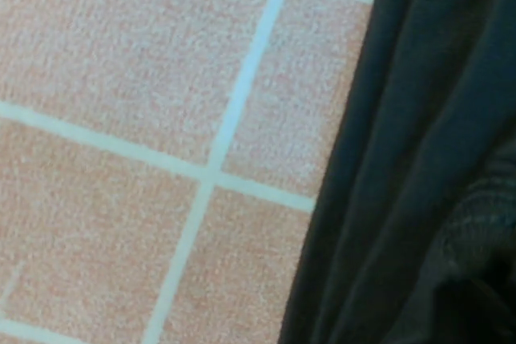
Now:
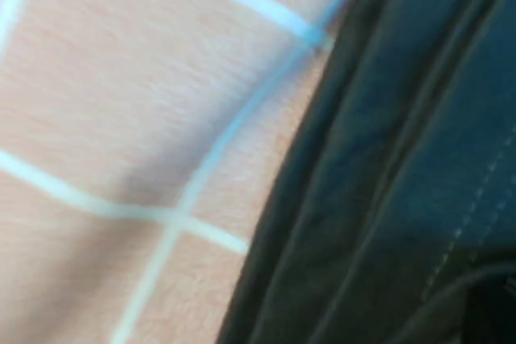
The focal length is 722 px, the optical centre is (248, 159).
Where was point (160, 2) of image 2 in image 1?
out of view
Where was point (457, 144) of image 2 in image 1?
out of view
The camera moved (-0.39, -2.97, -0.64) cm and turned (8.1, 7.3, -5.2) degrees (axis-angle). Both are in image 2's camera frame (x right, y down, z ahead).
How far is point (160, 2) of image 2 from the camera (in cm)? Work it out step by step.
Same point in image 1: out of view, so can't triangulate
Depth by eye ≈ 11.9 cm
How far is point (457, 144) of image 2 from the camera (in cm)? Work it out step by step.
Same point in image 1: out of view, so can't triangulate
Depth by eye ≈ 11.9 cm
